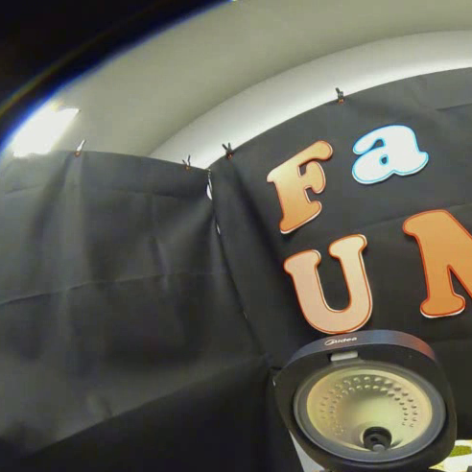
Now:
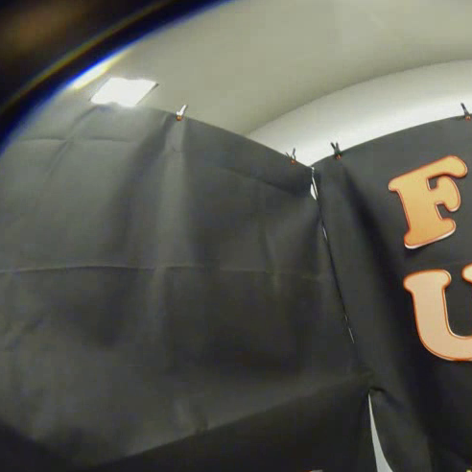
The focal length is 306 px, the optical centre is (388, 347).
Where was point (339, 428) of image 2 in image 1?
[242, 408]
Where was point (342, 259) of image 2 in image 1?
[232, 251]
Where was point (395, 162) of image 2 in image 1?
[276, 154]
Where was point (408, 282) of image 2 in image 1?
[287, 265]
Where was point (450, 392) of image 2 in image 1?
hidden
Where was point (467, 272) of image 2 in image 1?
[333, 249]
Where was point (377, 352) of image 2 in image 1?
[272, 334]
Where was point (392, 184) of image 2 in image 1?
[270, 176]
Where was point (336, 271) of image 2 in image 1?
[229, 263]
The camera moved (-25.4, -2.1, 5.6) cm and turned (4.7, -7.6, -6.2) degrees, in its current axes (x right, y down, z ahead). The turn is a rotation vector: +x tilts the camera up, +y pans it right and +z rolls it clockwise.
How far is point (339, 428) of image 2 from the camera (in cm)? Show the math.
Same point in image 1: (242, 408)
Lens distortion: too large to triangulate
Estimated depth ≈ 96.8 cm
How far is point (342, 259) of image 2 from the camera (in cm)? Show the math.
Same point in image 1: (232, 251)
Lens distortion: too large to triangulate
Estimated depth ≈ 110.9 cm
